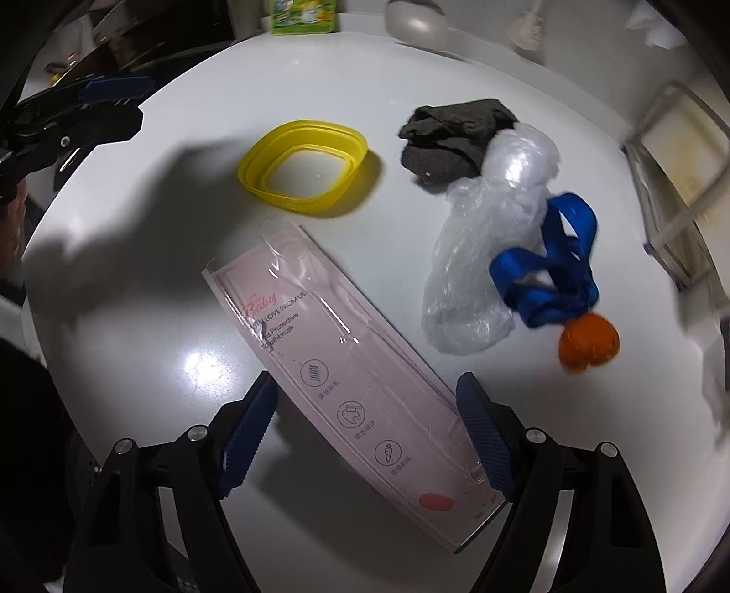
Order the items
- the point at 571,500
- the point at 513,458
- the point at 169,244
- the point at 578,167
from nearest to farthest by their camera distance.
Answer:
the point at 513,458 → the point at 571,500 → the point at 169,244 → the point at 578,167

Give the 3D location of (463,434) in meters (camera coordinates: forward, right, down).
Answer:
(0.113, 0.044, 0.056)

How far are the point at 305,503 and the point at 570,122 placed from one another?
44.2 cm

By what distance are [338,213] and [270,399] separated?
0.103 m

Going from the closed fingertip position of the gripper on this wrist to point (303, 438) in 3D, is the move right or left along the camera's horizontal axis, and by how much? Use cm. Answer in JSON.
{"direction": "left", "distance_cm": 2.8}

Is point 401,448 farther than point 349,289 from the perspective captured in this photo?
No

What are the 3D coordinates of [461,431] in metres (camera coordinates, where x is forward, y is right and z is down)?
(0.114, 0.043, 0.054)

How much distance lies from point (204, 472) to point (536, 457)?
91 millimetres

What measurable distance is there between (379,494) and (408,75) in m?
0.354

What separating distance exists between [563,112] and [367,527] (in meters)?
0.457

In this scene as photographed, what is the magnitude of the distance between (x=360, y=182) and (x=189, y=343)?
0.133m

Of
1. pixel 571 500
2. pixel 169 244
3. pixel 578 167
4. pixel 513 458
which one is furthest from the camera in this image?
pixel 578 167

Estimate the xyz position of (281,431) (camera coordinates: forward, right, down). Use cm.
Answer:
(11.2, -3.8, 5.3)

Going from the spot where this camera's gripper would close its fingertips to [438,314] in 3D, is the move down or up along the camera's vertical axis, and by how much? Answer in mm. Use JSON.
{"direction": "up", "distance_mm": 35}

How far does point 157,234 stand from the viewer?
0.145 meters

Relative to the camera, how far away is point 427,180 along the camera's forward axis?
0.151 m

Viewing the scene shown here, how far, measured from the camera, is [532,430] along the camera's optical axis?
0.072 m

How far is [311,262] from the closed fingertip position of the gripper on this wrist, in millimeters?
68

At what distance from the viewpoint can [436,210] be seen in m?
0.152

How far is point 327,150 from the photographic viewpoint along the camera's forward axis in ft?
0.541

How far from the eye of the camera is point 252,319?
12.8 cm

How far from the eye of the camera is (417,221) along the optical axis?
5.86 inches

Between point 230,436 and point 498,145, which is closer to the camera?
point 230,436

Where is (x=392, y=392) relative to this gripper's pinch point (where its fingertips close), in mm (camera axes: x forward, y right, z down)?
(-10, 10, -1)

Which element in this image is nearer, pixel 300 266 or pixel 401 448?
pixel 401 448

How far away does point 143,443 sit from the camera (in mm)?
104

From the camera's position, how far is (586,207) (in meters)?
0.087
